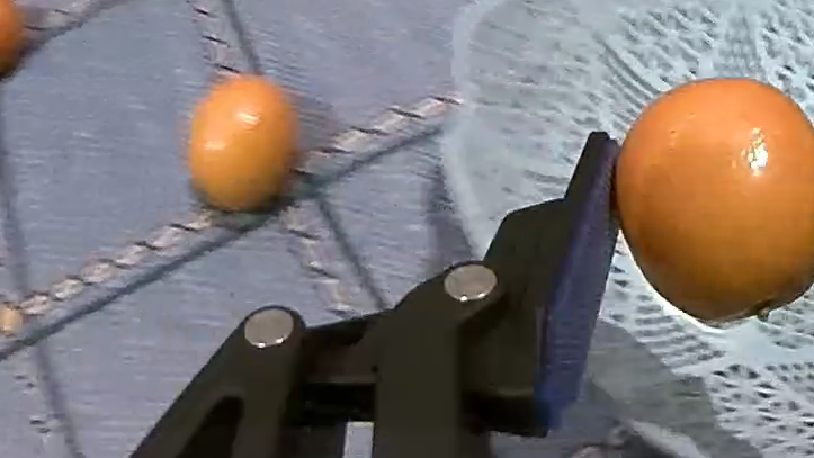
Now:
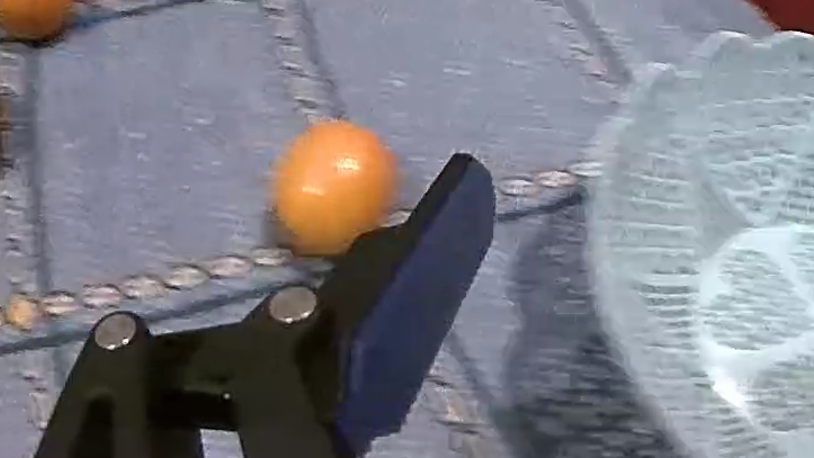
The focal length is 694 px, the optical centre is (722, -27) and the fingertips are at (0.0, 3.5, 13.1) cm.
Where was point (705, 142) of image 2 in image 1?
[609, 20]
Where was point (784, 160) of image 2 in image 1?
[711, 31]
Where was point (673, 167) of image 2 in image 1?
[573, 49]
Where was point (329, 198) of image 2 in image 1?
[232, 150]
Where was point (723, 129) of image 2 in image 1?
[629, 5]
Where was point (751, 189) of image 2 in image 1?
[676, 66]
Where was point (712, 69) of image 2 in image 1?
out of view
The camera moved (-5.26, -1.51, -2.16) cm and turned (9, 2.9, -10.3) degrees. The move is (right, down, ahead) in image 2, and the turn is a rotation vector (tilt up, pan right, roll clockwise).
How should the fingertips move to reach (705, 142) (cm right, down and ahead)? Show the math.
Match in image 1: (609, 20)
Lens distortion: small
With the camera's turn undone = (609, 20) rotated by (-9, -2.9, 10.3) degrees = (553, 107)
Parallax in x = 553 − 705 = -152 px
Pixels from centre = 553 − 722 = -169 px
Depth = (focal length × move right − pixels from centre × move ahead) / parallax = (694 × (-5.26) − (-169) × (-2.16)) / (-152) = (-3650.44 − 365.04) / (-152) = -4015.48 / (-152) = 26.4 cm
Right of the camera ≈ -0.7 cm
Down from the camera ≈ 6.6 cm
From the fingertips = (right, down, depth) − fingertips = (-0.7, 6.6, 26.4) − (0.0, 3.5, 13.1) = (-0.7, 3.1, 13.3) cm
Between the fingers? no
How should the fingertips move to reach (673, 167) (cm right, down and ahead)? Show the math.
Match in image 1: (573, 49)
Lens distortion: small
With the camera's turn undone = (573, 49) rotated by (-9, -2.9, 10.3) degrees = (510, 131)
Parallax in x = 510 − 673 = -163 px
Pixels from centre = 510 − 722 = -212 px
Depth = (focal length × move right − pixels from centre × move ahead) / parallax = (694 × (-5.26) − (-212) × (-2.16)) / (-163) = (-3650.44 − 457.92) / (-163) = -4108.36 / (-163) = 25.2 cm
Right of the camera ≈ -1.8 cm
Down from the camera ≈ 7.3 cm
From the fingertips = (right, down, depth) − fingertips = (-1.8, 7.3, 25.2) − (0.0, 3.5, 13.1) = (-1.8, 3.8, 12.1) cm
Between the fingers? no
